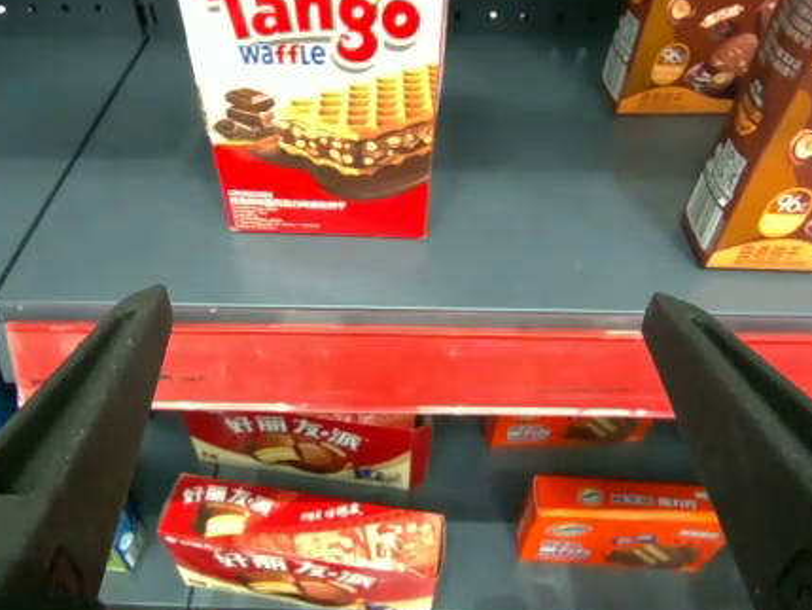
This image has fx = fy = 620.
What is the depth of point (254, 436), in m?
0.671
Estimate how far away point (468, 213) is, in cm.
34.4
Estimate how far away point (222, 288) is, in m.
0.301
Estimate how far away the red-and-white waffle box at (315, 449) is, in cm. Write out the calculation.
Real size ≈ 26.5 cm
Edge pixels: (195, 447), (427, 452)
Size in pixels = √((427 − 195)² + (452 − 447)²) = 232 px
Depth = focal length × real size / size in pixels = 620 × 26.5 / 232 = 70.8 cm
